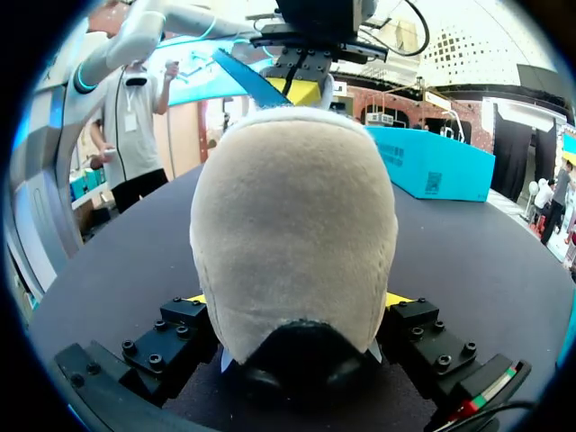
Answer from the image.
Question: Which is closer to where the photo was taken from, pixel (x=153, y=152) or pixel (x=154, y=195)?
Answer: pixel (x=154, y=195)

Question: How far apart, point to point, are pixel (x=391, y=108) and pixel (x=395, y=115)?
Answer: 294 millimetres

Question: Say the depth of pixel (x=436, y=94).
Answer: 3733 millimetres

Question: Okay, pixel (x=395, y=115) versus pixel (x=150, y=251): which one's closer to the camera?
Answer: pixel (x=150, y=251)

Question: Camera distance of pixel (x=391, y=108)?
Answer: 5066 millimetres

Question: What depth would a depth sensor at the camera report for pixel (x=144, y=165)?
Answer: 711 millimetres

